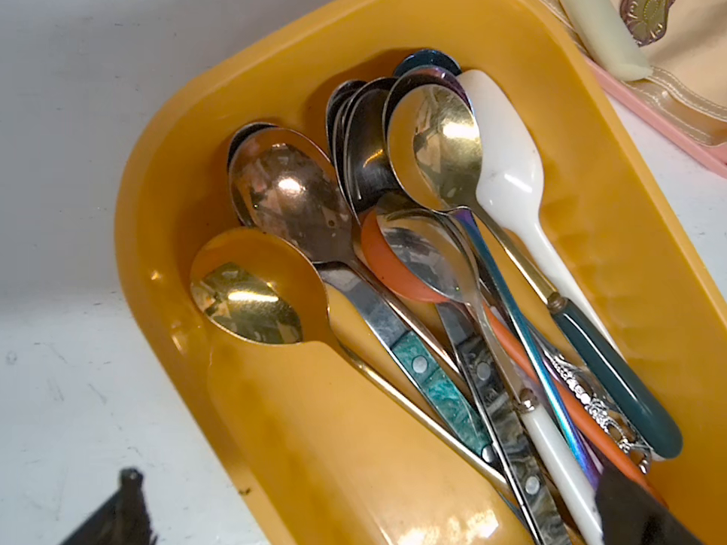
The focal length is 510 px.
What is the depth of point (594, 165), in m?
0.194
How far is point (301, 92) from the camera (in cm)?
19.0
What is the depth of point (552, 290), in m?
0.214
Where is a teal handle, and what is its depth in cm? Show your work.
Pixel: (600, 355)
Endpoints: (558, 307), (678, 453)
Size in pixels = √((678 − 558)² + (453 − 307)²) = 189 px
Actual size ≈ 8.3 cm
Depth = focal length × actual size / size in pixels = 510 × 8.3 / 189 = 22.4 cm
